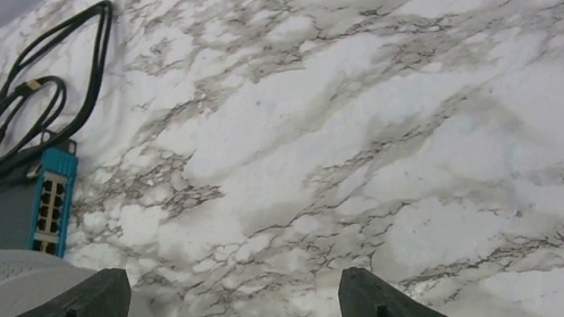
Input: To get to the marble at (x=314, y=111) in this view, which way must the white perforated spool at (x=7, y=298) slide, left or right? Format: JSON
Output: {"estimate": "right"}
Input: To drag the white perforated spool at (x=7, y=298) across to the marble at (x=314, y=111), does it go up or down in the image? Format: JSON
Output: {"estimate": "up"}
